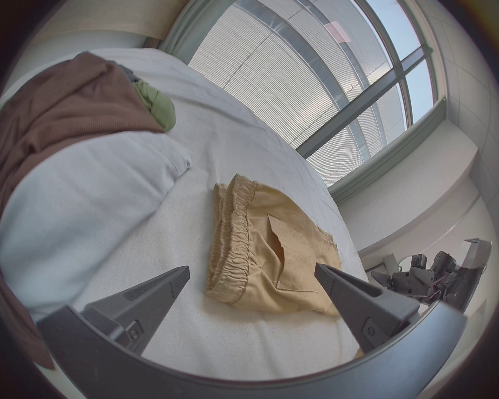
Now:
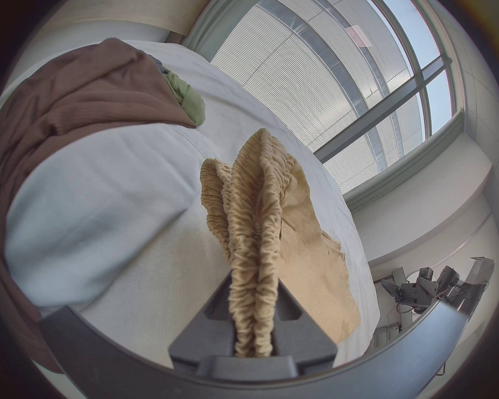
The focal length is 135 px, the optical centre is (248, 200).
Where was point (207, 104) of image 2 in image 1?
[180, 107]
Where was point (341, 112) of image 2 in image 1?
[322, 107]
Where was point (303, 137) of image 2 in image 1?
[287, 134]
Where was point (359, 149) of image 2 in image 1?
[341, 142]
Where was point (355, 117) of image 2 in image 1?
[337, 111]
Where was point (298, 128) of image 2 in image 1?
[280, 125]
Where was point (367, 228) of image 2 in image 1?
[355, 219]
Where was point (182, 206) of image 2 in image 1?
[148, 208]
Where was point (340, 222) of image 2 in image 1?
[325, 215]
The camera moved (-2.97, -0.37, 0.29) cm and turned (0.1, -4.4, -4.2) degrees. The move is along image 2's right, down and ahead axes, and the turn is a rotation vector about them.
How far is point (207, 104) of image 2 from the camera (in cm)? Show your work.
Match in image 1: (180, 107)
Lens distortion: too large to triangulate
Estimated depth ≈ 29.1 cm
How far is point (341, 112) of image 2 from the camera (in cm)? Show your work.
Match in image 1: (322, 107)
Lens distortion: too large to triangulate
Estimated depth ≈ 96.4 cm
